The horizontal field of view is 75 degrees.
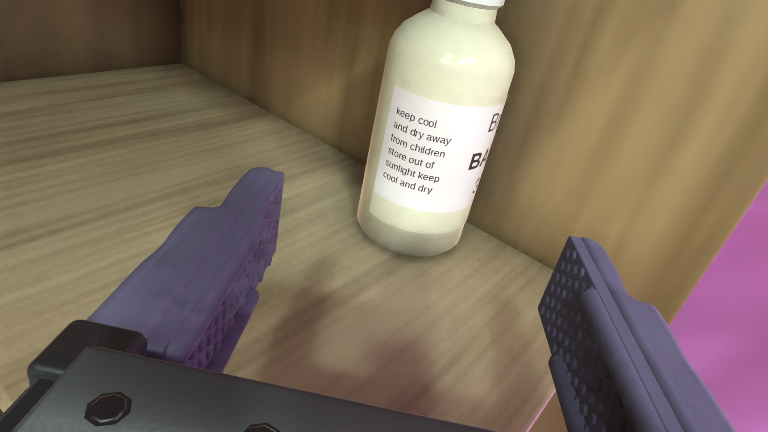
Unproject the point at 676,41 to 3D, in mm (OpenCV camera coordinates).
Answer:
(135, -80, 231)

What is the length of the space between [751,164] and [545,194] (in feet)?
0.325

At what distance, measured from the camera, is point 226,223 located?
0.373 ft

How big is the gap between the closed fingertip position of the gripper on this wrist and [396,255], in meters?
0.136

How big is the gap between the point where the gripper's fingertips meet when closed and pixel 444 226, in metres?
0.128

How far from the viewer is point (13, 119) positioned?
33.6 centimetres

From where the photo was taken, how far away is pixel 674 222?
10.06 inches

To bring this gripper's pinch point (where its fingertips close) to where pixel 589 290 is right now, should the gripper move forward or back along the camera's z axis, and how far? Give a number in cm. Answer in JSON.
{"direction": "back", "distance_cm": 3.0}

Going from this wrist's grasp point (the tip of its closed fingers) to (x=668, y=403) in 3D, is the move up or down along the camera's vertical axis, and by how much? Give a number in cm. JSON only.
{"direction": "down", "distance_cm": 2.6}

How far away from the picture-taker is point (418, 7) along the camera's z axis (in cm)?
30.8

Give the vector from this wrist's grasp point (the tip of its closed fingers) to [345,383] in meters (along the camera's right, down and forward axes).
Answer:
(-0.026, 0.061, 0.054)

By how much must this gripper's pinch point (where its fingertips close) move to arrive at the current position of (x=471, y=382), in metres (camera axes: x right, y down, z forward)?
(0.028, 0.065, 0.066)

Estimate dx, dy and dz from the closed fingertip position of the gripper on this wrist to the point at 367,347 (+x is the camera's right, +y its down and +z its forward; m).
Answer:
(-0.017, 0.051, 0.072)

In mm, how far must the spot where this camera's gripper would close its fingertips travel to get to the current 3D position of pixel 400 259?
134

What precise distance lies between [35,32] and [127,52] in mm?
72

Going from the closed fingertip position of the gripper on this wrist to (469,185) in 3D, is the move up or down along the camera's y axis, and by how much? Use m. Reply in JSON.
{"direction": "up", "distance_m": 0.025}

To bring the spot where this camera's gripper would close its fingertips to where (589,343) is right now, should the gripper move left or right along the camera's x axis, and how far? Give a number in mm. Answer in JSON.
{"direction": "right", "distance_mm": 39}

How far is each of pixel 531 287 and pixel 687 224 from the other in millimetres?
85

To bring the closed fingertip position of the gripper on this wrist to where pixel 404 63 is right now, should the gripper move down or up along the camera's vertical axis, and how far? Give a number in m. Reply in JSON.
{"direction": "up", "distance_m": 0.081}

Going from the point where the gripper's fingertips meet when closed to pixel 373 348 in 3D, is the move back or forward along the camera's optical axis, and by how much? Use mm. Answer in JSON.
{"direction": "forward", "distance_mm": 72}
